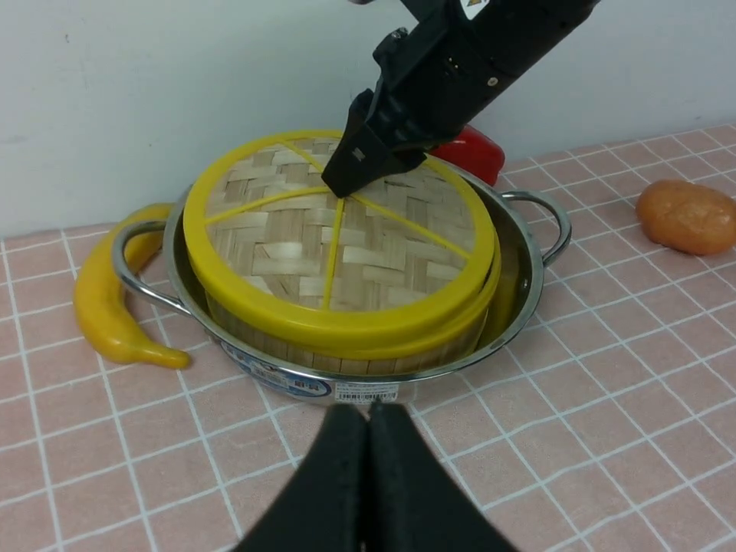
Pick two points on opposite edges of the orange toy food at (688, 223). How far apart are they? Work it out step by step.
Physical size ≈ 6.2 cm
Edge pixels: (680, 250), (700, 185)
Size in the image = √((700 - 680)² + (250 - 185)²) = 68 px
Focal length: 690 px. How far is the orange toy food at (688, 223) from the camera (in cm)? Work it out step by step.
Distance from the camera = focal length × physical size / size in the image = 690 × 6.2 / 68 = 62.9 cm
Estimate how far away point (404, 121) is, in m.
0.386
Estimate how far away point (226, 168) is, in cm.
51.7
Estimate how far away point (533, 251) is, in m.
0.521
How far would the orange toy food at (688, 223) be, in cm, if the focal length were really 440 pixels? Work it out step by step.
Distance from the camera = focal length × physical size / size in the image = 440 × 6.2 / 68 = 40.1 cm
